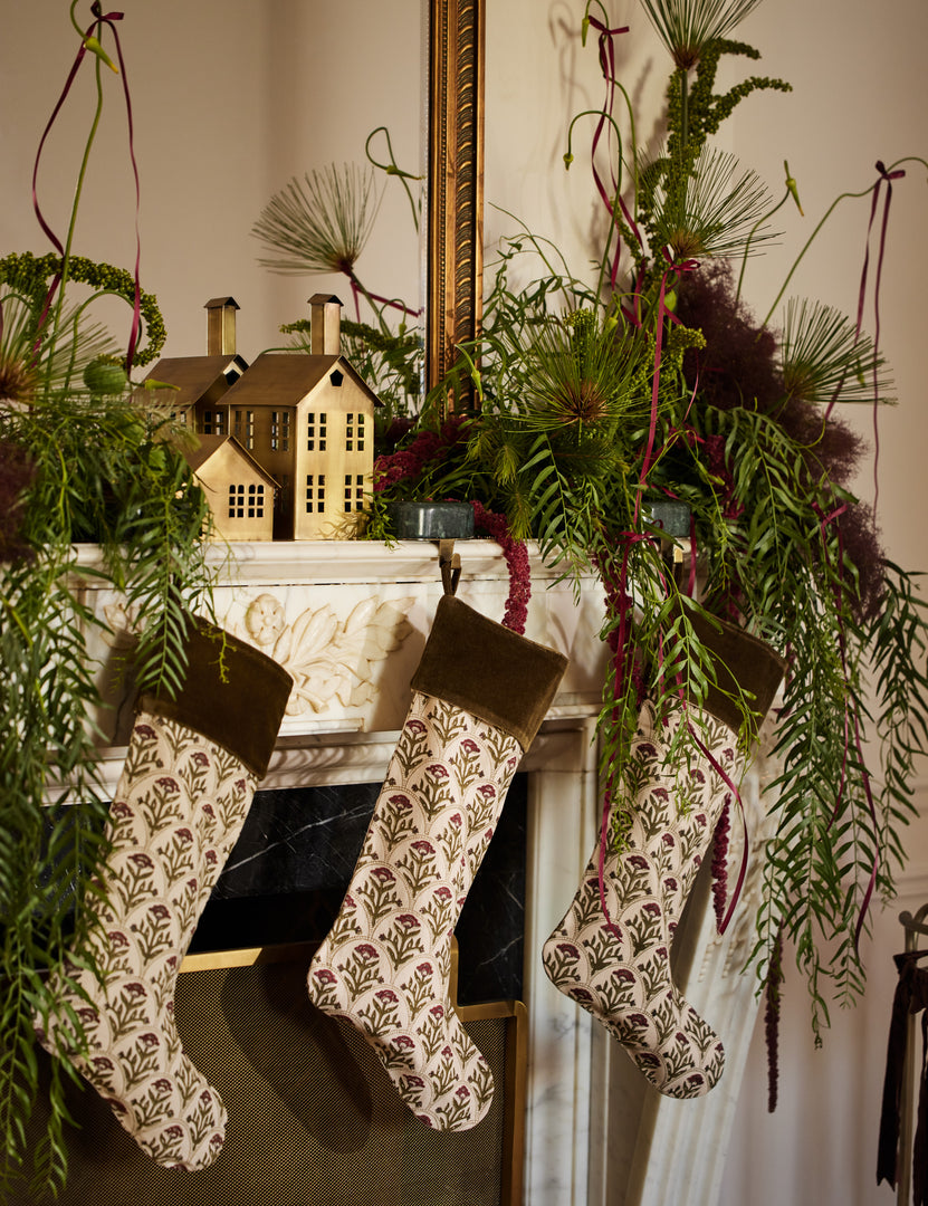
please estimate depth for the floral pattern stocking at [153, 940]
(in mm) Around 1500 millimeters
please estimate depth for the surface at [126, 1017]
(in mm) Around 1483 millimeters
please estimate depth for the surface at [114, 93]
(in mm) Around 1589 millimeters
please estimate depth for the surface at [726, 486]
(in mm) Around 1724 millimeters
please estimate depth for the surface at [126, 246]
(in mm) Around 1598 millimeters
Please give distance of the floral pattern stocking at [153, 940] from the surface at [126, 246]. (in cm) Around 63.1 centimeters
